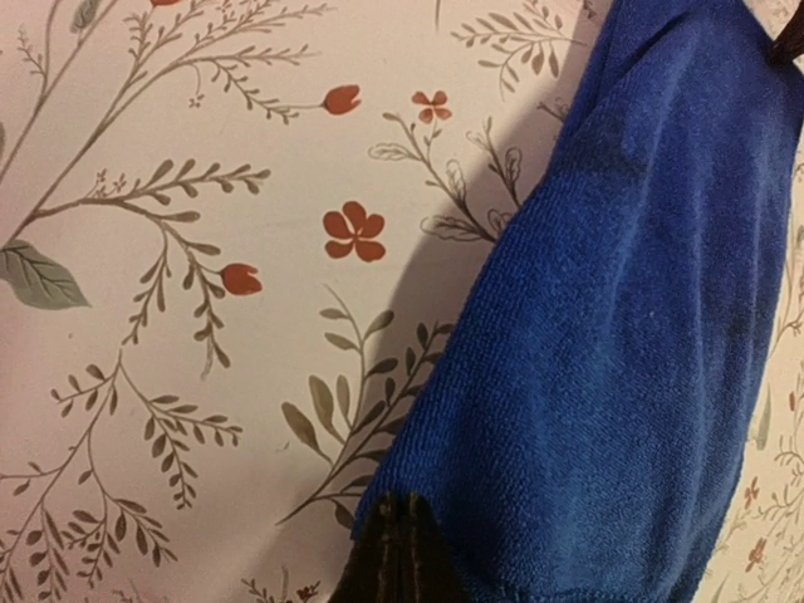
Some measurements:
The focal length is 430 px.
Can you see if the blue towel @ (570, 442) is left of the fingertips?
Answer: Nope
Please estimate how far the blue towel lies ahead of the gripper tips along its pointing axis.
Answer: 1.2 cm
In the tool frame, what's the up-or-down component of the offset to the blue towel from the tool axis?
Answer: 1.0 cm up
